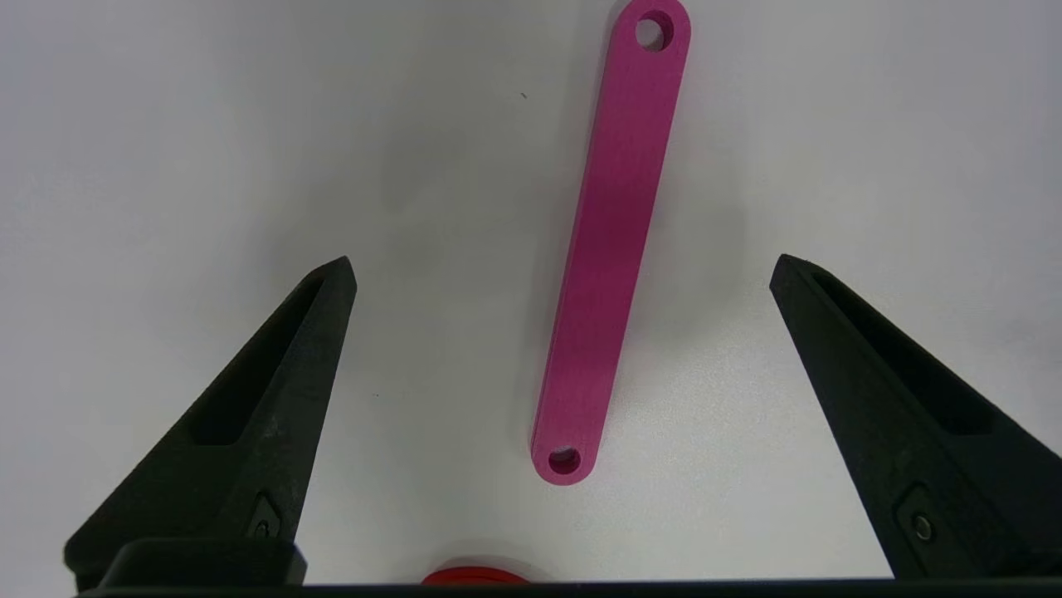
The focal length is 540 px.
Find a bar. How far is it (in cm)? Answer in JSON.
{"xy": [610, 250], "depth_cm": 13.6}
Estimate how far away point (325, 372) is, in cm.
10.4
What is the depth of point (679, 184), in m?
0.142
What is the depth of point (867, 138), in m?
0.142
